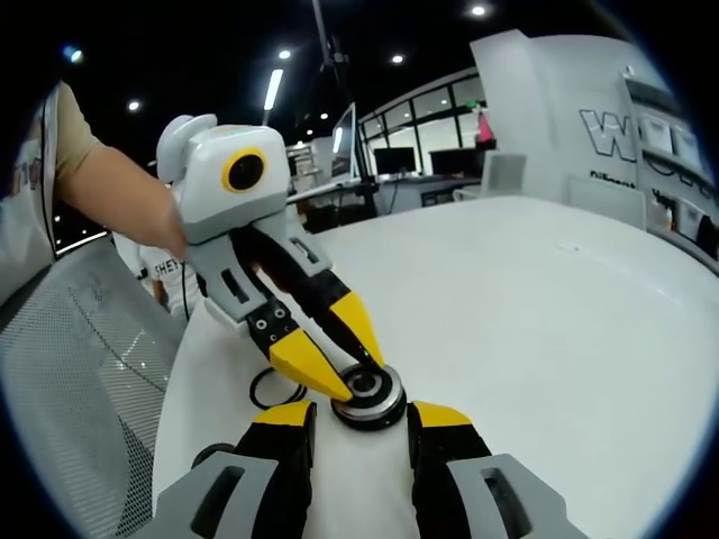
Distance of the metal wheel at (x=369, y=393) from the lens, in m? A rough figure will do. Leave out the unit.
0.12

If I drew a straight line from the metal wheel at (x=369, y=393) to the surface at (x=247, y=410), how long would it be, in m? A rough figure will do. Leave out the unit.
0.09

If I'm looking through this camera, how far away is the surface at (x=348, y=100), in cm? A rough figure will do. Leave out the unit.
57

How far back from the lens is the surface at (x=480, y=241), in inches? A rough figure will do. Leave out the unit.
15

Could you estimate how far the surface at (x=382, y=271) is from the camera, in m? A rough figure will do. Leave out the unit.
0.32

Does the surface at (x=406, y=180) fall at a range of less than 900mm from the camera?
no

